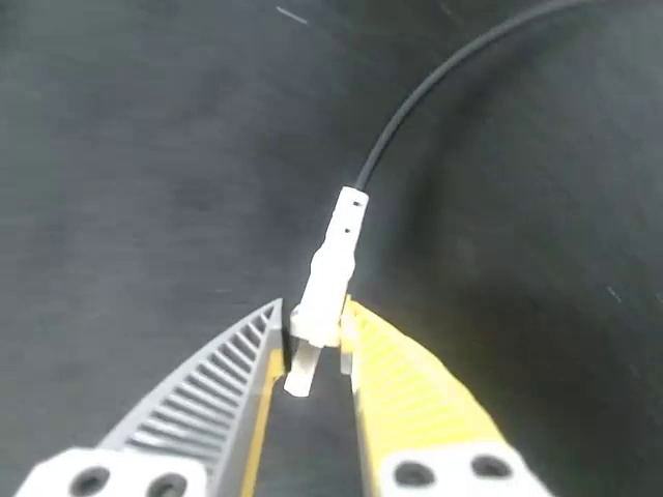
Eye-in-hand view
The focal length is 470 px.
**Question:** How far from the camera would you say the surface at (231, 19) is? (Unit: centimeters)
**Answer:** 14.7

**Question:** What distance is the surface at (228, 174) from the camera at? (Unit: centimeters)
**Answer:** 15.3

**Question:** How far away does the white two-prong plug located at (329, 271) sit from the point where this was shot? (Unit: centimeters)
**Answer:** 12.3

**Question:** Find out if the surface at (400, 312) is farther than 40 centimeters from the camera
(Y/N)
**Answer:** N.

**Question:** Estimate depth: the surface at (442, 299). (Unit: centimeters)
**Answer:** 14.9

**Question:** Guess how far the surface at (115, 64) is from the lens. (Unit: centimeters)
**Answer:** 15.3

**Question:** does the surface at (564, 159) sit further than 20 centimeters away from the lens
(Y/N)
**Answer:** N.

